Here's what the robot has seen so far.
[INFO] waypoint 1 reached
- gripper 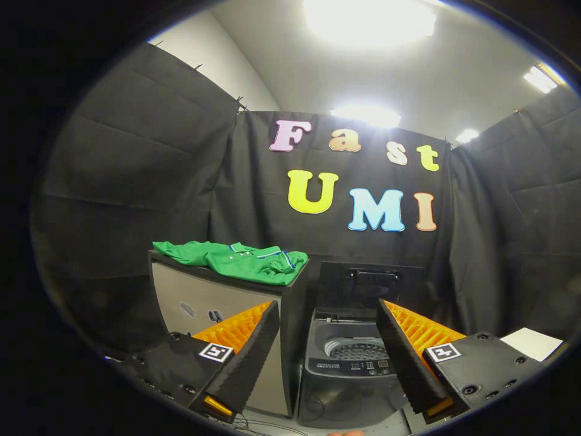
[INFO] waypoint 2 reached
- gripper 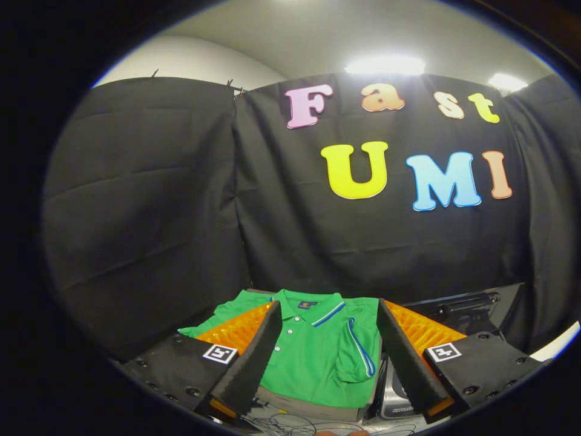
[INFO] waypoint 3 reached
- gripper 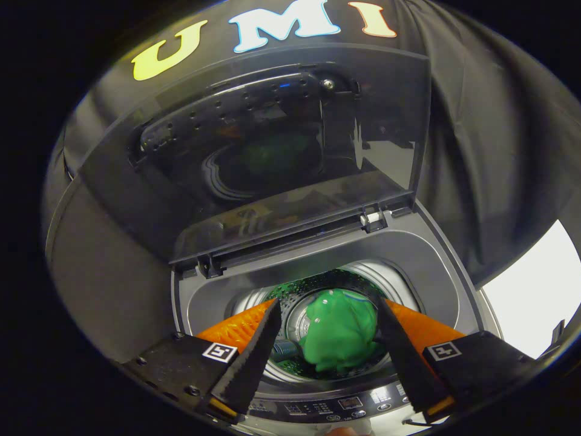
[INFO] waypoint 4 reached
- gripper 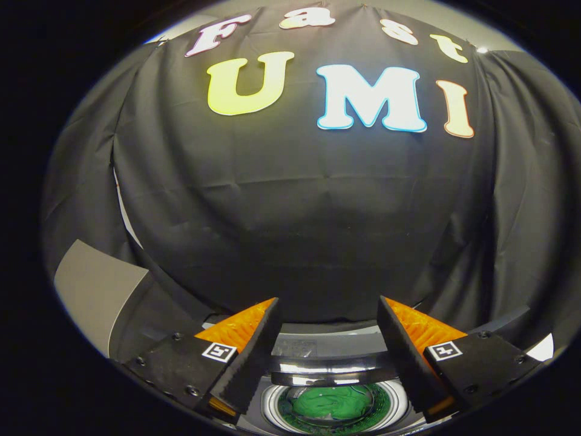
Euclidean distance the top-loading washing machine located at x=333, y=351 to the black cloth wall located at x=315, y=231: 49.3cm
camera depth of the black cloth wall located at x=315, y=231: 69.0cm
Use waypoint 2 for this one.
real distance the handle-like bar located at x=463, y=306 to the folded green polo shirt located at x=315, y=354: 33.4cm
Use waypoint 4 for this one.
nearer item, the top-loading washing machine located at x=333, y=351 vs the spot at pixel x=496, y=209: the top-loading washing machine located at x=333, y=351
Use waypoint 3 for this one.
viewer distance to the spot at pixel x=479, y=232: 51.0cm
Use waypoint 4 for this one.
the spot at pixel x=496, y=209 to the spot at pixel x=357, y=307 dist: 85.4cm
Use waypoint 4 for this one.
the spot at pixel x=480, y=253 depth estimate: 52.8cm
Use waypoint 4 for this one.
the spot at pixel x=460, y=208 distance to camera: 60.0cm
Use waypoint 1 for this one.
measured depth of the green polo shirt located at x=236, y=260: 44.6cm
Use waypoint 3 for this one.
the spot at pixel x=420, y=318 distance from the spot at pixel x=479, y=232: 80.0cm
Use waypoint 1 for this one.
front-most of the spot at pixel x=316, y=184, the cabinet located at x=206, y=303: the cabinet located at x=206, y=303
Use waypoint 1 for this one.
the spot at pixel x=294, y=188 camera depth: 118.6cm
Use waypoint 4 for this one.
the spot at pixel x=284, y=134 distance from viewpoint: 57.5cm
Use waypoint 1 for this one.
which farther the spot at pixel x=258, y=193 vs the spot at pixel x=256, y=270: the spot at pixel x=258, y=193
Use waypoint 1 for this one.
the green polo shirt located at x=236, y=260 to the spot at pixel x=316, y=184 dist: 88.0cm
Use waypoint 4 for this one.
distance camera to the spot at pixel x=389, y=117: 48.7cm
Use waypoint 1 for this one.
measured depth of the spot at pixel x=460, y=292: 71.8cm
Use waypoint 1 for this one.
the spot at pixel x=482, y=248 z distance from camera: 72.3cm
